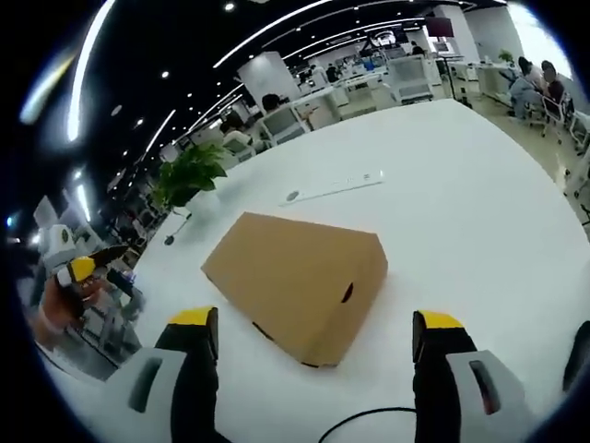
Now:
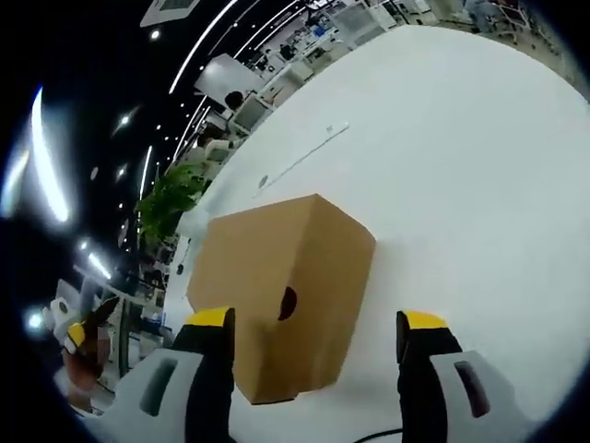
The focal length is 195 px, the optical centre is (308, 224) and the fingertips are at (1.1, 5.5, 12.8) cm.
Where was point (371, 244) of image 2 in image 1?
[385, 272]
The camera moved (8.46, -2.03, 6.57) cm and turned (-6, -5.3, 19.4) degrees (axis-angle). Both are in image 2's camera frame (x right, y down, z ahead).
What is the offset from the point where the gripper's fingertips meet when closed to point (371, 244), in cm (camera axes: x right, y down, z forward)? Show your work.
Match in image 1: (385, 272)
Lens distortion: too large to triangulate
Depth by eye ≈ 17.9 cm
Right of the camera ≈ 6.0 cm
Down from the camera ≈ 1.8 cm
Offset = (right, down, depth) - fingertips = (6.0, 1.8, 17.9) - (1.1, 5.5, 12.8) = (4.9, -3.7, 5.1) cm
Would the fingertips close on that exact spot? no
